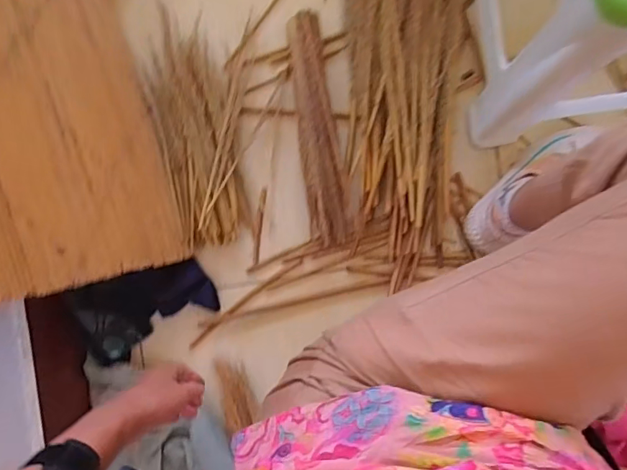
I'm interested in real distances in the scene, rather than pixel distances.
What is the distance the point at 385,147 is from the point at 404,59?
0.120 m

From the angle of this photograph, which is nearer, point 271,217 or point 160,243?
point 160,243

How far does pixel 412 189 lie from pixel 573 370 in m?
0.376

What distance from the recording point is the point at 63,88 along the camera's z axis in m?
0.570

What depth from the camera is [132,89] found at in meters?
0.696

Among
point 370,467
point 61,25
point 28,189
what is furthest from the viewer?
point 61,25

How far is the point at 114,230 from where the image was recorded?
0.585 m

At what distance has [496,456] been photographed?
11.12 inches

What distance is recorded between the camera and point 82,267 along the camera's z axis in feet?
1.721

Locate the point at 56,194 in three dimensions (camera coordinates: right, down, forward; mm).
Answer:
(-287, -46, 514)

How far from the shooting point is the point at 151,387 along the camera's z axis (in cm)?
47.0

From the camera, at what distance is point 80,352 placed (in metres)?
0.715

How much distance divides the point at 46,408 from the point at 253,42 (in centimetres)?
61.9

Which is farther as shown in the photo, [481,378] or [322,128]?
[322,128]

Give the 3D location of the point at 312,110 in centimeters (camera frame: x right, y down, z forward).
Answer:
(-0.1, -17.9, 65.7)

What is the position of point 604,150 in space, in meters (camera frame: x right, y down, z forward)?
(0.234, -0.068, 0.370)

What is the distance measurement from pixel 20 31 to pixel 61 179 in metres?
0.181

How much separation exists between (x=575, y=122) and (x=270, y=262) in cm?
48.8

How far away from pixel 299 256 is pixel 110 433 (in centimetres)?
37.8

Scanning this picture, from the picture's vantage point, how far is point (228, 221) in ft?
2.294

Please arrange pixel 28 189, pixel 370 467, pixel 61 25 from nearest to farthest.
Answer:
1. pixel 370 467
2. pixel 28 189
3. pixel 61 25

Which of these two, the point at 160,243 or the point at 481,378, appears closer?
the point at 481,378

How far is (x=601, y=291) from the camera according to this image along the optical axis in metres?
0.291
